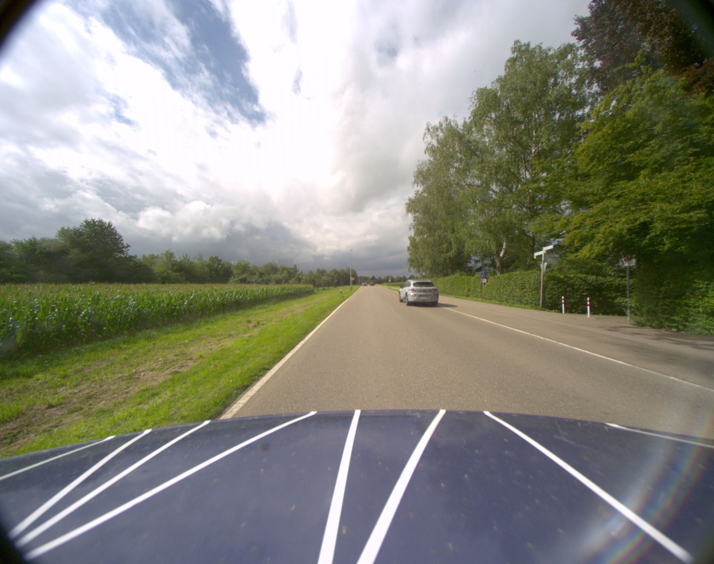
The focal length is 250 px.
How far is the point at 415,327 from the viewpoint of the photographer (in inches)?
349

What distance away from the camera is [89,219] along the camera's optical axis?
44.0 metres

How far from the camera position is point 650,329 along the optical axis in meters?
8.78

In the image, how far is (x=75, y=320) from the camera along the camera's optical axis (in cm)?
770

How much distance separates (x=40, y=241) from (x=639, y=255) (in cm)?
7031

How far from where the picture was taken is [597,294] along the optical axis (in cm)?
1477

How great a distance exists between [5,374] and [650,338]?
16770mm

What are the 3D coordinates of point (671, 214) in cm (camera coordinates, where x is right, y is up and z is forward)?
(787, 176, 630)

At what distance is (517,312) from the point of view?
14.0 meters

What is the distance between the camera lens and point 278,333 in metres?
8.89

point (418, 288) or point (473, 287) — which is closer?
point (418, 288)

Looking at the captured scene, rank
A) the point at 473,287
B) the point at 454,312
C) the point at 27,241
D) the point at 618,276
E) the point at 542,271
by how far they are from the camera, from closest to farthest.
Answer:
the point at 454,312
the point at 618,276
the point at 542,271
the point at 473,287
the point at 27,241

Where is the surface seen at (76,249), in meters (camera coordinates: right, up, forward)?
(-46.99, 5.97, 41.85)

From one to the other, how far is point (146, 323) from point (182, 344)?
3.27 metres

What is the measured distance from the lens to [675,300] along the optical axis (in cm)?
825

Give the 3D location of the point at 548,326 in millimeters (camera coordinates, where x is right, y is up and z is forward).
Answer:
(7070, -1546, 9331)

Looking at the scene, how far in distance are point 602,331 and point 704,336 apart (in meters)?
2.17

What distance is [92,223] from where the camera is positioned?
145 feet

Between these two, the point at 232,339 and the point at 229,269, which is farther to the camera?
the point at 229,269

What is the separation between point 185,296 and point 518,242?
75.3 ft

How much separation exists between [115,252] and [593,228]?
67.6 metres

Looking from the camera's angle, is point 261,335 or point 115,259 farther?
point 115,259

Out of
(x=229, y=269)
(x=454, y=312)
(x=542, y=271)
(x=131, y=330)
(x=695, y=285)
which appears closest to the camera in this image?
(x=695, y=285)
